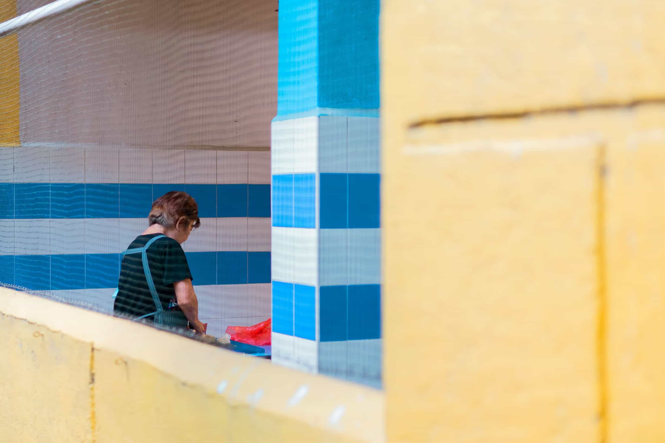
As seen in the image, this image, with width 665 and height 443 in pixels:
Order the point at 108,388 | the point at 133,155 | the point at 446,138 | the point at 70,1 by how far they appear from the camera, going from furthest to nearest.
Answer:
the point at 133,155
the point at 70,1
the point at 108,388
the point at 446,138

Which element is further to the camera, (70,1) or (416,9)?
(70,1)

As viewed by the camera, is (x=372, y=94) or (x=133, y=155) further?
(x=133, y=155)

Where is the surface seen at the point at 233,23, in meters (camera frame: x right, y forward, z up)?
(-0.50, 3.96, 1.01)

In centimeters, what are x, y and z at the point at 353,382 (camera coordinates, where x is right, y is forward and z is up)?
(3, 107, -22)

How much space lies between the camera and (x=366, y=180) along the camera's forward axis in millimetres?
2551

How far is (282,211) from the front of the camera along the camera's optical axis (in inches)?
104

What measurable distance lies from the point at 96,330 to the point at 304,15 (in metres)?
1.30

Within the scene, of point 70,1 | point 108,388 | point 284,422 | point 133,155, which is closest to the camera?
point 284,422

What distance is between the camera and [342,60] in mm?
2529

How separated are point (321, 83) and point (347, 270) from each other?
60cm

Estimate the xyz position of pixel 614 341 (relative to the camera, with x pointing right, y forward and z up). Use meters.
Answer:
(0.25, 0.69, -0.11)

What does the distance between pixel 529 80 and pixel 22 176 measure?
3845mm

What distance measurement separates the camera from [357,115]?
102 inches

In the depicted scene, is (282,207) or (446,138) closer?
(446,138)

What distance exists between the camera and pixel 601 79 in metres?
0.69

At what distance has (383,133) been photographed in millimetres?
827

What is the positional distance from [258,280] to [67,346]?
308cm

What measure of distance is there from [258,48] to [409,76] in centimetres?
352

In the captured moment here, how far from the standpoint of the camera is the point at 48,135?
400cm

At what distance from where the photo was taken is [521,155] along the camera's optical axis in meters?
0.72

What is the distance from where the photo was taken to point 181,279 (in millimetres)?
2808

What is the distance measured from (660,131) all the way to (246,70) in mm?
3861
